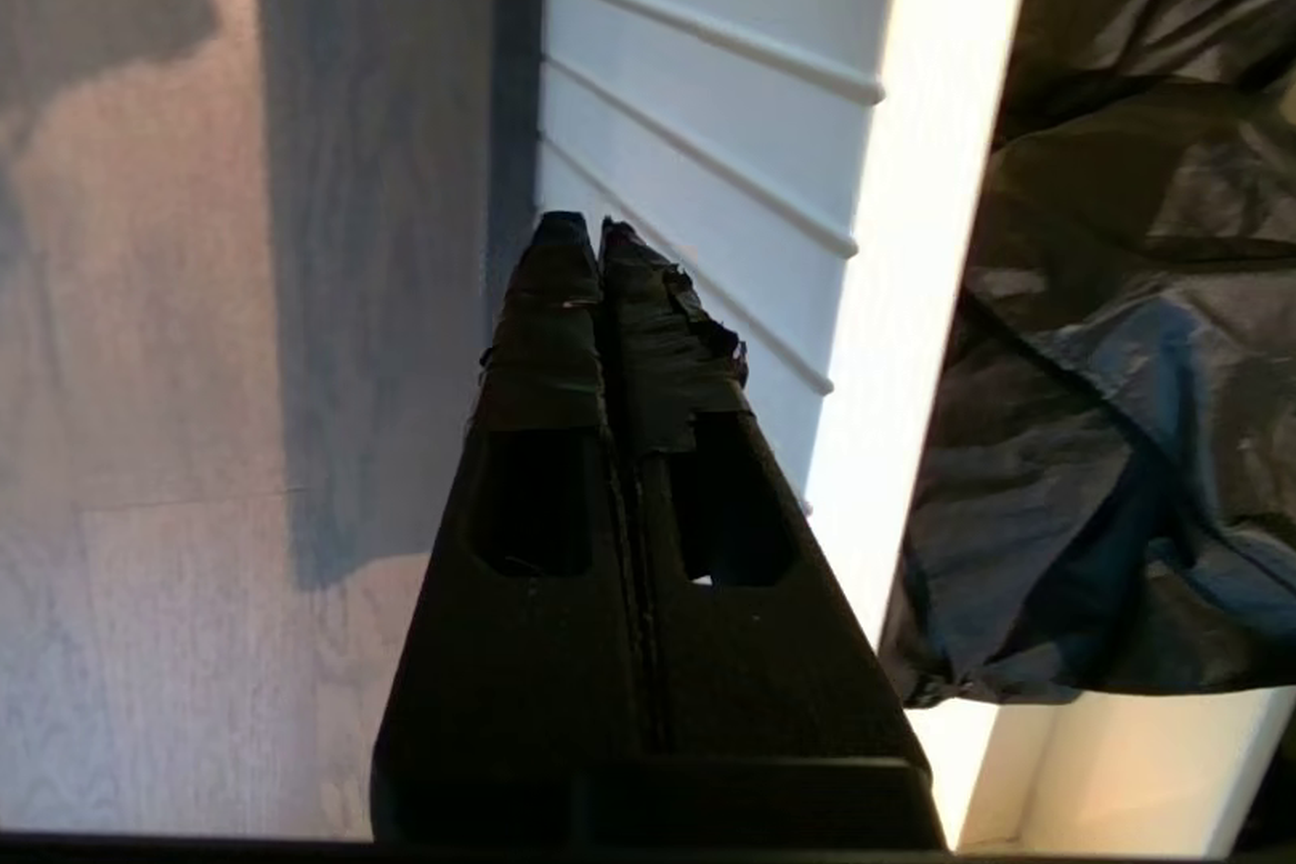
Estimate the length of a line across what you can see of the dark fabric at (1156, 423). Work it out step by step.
True size ≈ 13.6 cm
Edge pixels: (1127, 691), (1195, 84)
Size in pixels = sqrt((1195 - 1127)^2 + (691 - 84)^2) = 611 px
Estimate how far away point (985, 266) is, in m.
0.193
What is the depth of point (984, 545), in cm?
22.1
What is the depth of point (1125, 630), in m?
0.236
